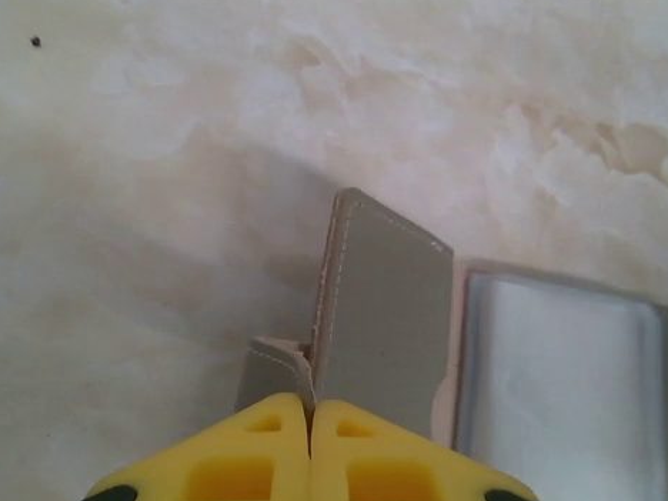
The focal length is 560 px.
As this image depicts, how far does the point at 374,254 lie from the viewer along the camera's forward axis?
0.150m

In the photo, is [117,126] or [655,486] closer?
[117,126]

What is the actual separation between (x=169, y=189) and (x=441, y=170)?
3.87 inches

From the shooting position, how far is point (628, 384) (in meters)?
0.214

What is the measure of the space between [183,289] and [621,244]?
171 millimetres

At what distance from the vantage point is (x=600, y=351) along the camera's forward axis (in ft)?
0.699

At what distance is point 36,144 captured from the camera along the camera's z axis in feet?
0.538

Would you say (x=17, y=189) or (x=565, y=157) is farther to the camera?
(x=565, y=157)

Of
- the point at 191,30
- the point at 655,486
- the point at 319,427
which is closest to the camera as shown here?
the point at 319,427

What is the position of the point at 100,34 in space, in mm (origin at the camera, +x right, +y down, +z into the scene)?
(-77, -71, 177)

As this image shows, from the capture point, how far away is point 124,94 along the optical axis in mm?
176

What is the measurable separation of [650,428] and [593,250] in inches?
2.67

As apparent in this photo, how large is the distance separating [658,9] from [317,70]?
0.591 ft

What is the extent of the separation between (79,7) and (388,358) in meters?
0.149

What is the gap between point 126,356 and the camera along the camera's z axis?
16.1cm

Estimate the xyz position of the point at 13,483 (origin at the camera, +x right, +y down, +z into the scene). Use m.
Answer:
(-0.084, 0.061, 0.145)

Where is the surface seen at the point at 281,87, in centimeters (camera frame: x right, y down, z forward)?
(-1.8, -5.7, 19.5)

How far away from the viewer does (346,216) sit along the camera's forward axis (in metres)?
0.143

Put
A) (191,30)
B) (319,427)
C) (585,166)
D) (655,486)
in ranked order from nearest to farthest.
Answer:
(319,427) → (191,30) → (655,486) → (585,166)

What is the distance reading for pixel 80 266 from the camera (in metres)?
0.161

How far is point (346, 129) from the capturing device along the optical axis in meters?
0.199

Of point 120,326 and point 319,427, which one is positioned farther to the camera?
point 120,326

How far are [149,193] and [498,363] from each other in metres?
0.130
